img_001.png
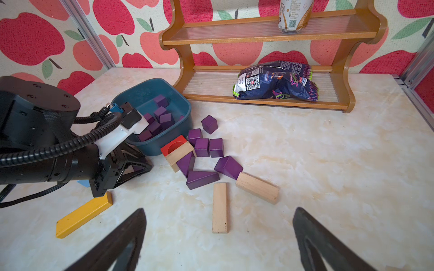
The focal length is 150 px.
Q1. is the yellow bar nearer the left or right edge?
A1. left

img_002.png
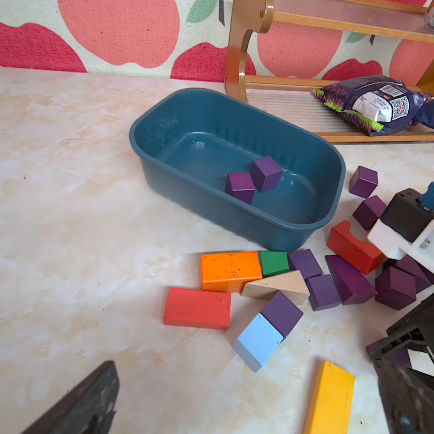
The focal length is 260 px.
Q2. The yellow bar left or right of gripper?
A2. right

